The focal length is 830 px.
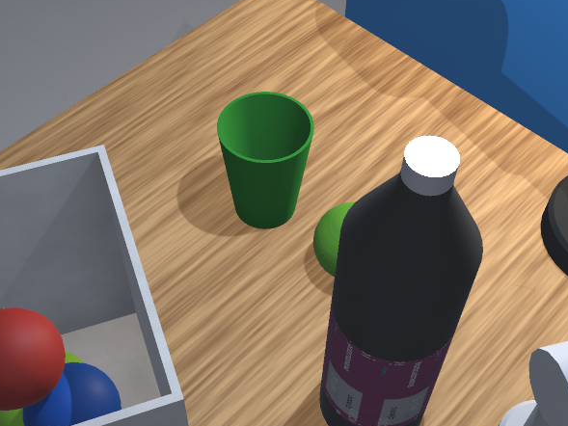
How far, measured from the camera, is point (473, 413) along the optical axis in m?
0.69

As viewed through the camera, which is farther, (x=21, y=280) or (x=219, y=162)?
(x=219, y=162)

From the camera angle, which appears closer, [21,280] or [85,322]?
[21,280]

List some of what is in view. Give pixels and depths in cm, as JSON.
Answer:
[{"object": "bottle", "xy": [397, 296], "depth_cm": 48.5}, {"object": "cup", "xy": [265, 138], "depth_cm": 79.2}]

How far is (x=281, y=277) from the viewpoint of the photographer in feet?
2.52

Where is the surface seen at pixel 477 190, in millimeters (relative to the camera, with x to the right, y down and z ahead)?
(196, -23, 836)

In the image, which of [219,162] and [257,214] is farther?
[219,162]

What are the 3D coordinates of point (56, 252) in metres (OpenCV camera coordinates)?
(-0.175, 0.031, 0.634)

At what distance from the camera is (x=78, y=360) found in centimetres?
63.8

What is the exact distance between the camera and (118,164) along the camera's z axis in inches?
33.36

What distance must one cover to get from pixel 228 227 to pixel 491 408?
11.51 inches

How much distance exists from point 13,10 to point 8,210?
1.71 metres

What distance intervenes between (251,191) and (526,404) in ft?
0.96

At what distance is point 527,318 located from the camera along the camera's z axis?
2.452 feet

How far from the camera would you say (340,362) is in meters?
0.59

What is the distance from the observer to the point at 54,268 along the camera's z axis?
64.8cm

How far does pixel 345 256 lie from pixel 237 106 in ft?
0.95

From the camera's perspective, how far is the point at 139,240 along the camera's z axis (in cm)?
79.0
